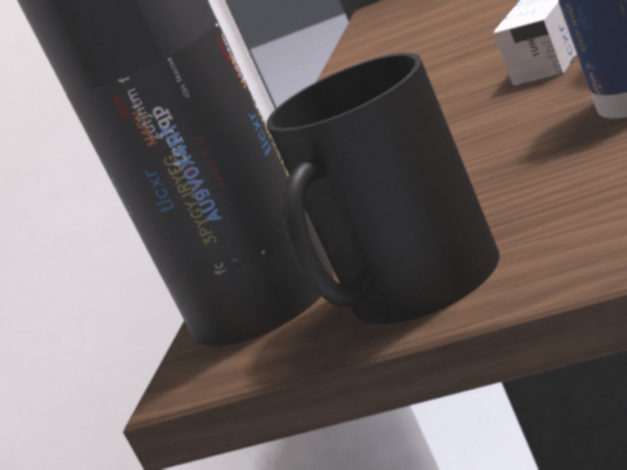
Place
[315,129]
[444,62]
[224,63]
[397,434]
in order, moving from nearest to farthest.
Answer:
1. [315,129]
2. [224,63]
3. [444,62]
4. [397,434]

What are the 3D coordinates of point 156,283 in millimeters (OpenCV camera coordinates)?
(-128, 40, 990)

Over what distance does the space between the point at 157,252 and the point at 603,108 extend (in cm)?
27.8

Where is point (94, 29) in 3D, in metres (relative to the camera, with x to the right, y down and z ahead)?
(-0.106, -0.099, 0.586)

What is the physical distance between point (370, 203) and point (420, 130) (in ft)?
0.13

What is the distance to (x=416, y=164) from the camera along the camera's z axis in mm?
565

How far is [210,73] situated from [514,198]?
0.18m

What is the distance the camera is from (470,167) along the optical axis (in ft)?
2.42

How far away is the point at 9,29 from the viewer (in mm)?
894

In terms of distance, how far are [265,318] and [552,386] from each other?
34.27 inches

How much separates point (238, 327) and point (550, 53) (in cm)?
31.5

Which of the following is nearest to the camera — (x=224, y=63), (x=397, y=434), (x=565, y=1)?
(x=224, y=63)

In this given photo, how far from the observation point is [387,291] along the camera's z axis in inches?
23.08

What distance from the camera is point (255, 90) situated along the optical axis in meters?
1.34

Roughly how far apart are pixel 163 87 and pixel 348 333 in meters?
0.15

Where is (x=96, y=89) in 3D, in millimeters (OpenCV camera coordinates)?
(-107, -72, 601)

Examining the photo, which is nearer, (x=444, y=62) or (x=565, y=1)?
(x=565, y=1)

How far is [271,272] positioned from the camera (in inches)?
25.14

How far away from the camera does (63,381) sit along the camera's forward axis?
32.47 inches

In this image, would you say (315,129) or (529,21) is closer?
(315,129)

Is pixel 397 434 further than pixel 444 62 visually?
Yes

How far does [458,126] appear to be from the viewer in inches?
32.10

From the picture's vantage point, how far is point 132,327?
0.93 m
